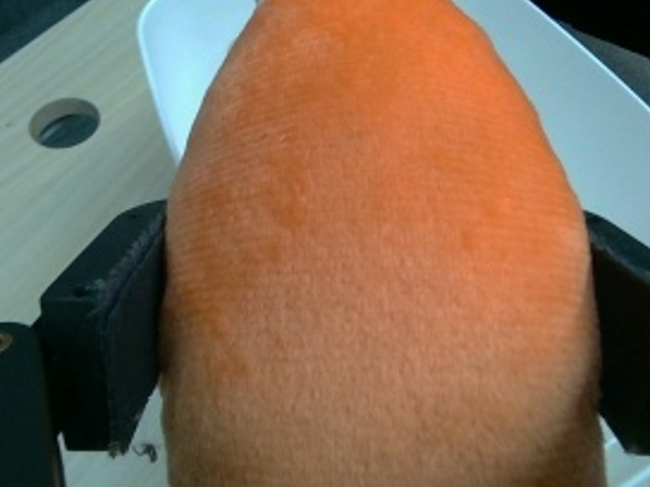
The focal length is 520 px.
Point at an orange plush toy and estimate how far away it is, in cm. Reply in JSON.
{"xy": [381, 349], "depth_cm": 6.2}
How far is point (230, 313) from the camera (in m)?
0.068
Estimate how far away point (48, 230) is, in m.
0.328
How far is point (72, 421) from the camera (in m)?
0.068
